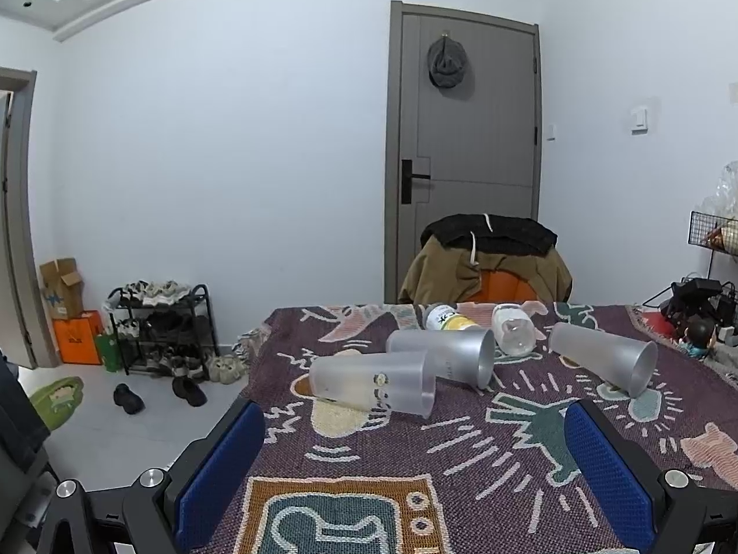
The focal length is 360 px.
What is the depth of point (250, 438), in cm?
9.5
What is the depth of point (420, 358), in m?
0.403
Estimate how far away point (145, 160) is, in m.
1.487
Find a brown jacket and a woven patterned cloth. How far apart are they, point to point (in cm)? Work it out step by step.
Brown jacket: pixel (442, 276), depth ~ 125.7 cm
Woven patterned cloth: pixel (459, 526), depth ~ 26.5 cm
Difference across the image ~ 27.7 cm
Depth difference = 125.7 - 26.5 = 99.2 cm
Distance = sqrt(difference across the image**2 + depth difference**2) = sqrt(27.7**2 + 99.2**2) = 103.0 cm
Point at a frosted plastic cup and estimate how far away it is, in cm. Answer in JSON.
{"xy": [624, 363], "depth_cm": 43.6}
